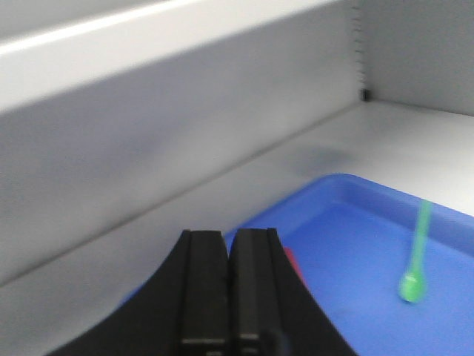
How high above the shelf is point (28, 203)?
Around 87 mm.
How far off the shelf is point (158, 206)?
Around 0 mm.
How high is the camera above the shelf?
Around 284 mm.
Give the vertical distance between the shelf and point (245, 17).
Around 267 mm.
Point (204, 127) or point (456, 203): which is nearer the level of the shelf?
Point (456, 203).
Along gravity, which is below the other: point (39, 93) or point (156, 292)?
Point (156, 292).
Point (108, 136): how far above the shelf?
Around 129 mm.
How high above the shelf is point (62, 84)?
Around 264 mm.
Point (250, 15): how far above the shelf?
Around 267 mm.
